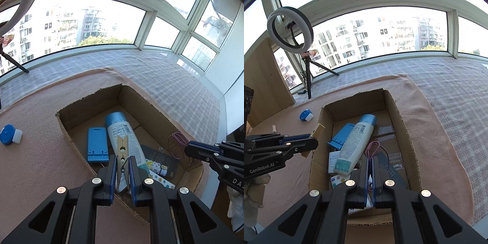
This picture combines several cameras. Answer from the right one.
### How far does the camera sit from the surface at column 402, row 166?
Measured from the camera, the surface at column 402, row 166 is 19.8 centimeters away.

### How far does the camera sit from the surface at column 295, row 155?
Measured from the camera, the surface at column 295, row 155 is 28.9 centimeters away.

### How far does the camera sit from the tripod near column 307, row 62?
Measured from the camera, the tripod near column 307, row 62 is 42.6 centimeters away.

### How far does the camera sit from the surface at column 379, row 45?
Measured from the camera, the surface at column 379, row 45 is 51.8 centimeters away.

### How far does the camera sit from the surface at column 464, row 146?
Measured from the camera, the surface at column 464, row 146 is 18.6 centimeters away.

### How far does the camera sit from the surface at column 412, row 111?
Measured from the camera, the surface at column 412, row 111 is 28.2 centimeters away.

